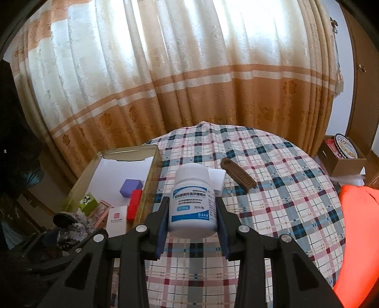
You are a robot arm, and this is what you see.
### What's the camera depth reading for the white pill bottle near (192, 201)? Use inches. Roughly is fine.
4

### distance from camera to the plaid tablecloth near (284, 190)? Use inches. Roughly is fine.
9

### Work out how far the spot at pixel (283, 171) is from the camera's viewpoint. Use inches. Roughly is fine.
10

### Find which of the spot at pixel (157, 267) and the spot at pixel (235, 250) lies farther from the camera.
spot at pixel (157, 267)

